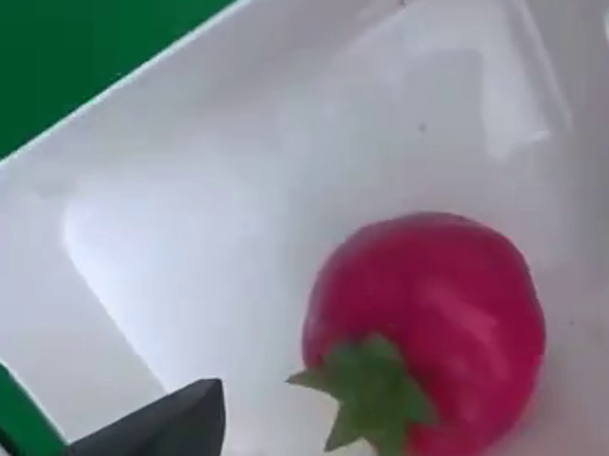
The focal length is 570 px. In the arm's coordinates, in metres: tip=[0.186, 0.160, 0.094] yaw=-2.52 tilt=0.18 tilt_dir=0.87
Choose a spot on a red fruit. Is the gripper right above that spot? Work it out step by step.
Red fruit: pixel (426, 317)
Where the gripper would land: (441, 322)
Gap right in the image ~ -0.004 m
Gap up in the image ~ 0.002 m
Image right, in the arm's axes = (cos(yaw), sin(yaw)) = (cos(-2.52), sin(-2.52)) = (-0.813, -0.582)
Image up, in the arm's axes = (-sin(yaw), cos(yaw)) = (0.582, -0.813)
Move = gap right * image right + gap up * image up = -0.004 * (-0.813, -0.582) + 0.002 * (0.582, -0.813) = (0.004, 0.001) m
Target = tip + move = (0.186, 0.160) + (0.004, 0.001) = (0.190, 0.161) m
Length of the move = sqrt(0.004**2 + 0.001**2) = 0.004 m
Lined up (within 0.02 m)? 0.004 < 0.02, so yes
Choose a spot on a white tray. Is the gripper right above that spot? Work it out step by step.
White tray: pixel (105, 264)
Where the gripper would land: (441, 322)
Gap right in the image ~ -0.130 m
Gap up in the image ~ -0.009 m (measured parallel to the ground, though from here the point appears above the landing spot)
Image right, in the arm's axes = (cos(yaw), sin(yaw)) = (cos(-2.52), sin(-2.52)) = (-0.813, -0.582)
Image up, in the arm's axes = (-sin(yaw), cos(yaw)) = (0.582, -0.813)
Move = gap right * image right + gap up * image up = -0.130 * (-0.813, -0.582) + (-0.009) * (0.582, -0.813) = (0.100, 0.083) m
Target = tip + move = (0.186, 0.160) + (0.100, 0.083) = (0.286, 0.243) m
Length of the move = sqrt(0.100**2 + 0.083**2) = 0.130 m
Lined up (within 0.02 m)? 0.130 >= 0.02, so no
